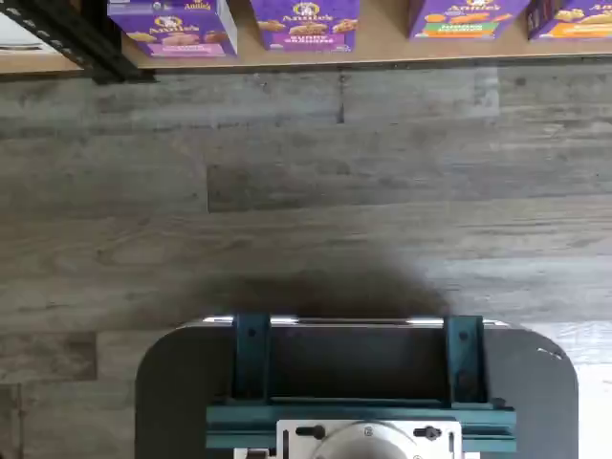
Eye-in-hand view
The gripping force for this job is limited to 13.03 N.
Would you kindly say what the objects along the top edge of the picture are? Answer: Purple Annie's snack boxes
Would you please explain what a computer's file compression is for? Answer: File compression makes files smaller so that they take up less storage space and are quicker to send.
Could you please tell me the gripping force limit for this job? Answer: The gripping force is limited to 13.03 N.
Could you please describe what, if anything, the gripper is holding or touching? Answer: The gripper does not appear to be holding or touching anything.
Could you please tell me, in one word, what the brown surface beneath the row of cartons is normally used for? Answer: Storage
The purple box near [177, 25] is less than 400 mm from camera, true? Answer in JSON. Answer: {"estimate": false}
